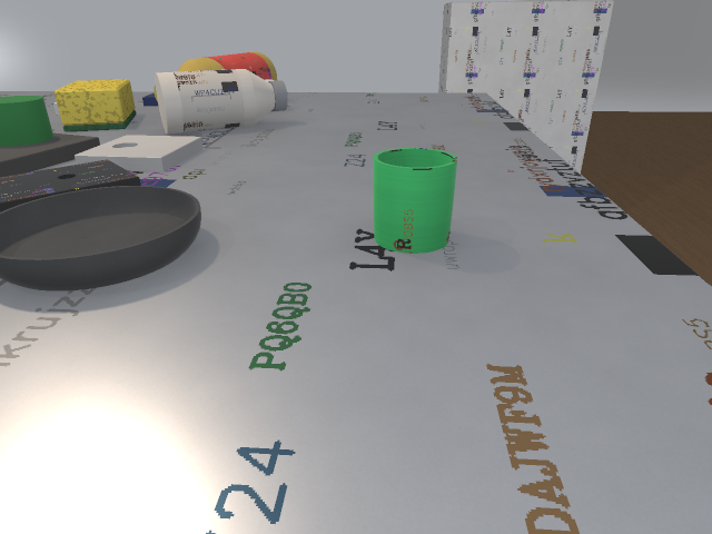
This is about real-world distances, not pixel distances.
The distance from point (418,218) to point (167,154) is 0.23 m.
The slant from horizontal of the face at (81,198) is 85 deg.
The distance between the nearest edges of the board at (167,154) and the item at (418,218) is 0.19 m.
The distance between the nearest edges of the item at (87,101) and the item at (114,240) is 0.28 m.
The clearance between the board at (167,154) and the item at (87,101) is 0.09 m.
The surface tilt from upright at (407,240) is 2 deg.
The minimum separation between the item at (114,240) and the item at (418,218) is 0.08 m.
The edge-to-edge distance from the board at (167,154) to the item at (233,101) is 0.04 m.
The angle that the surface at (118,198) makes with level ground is 80 deg.
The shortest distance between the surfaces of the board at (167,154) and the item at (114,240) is 0.09 m.
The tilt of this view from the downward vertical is 64 deg.
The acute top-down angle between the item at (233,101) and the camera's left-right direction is 26 deg.
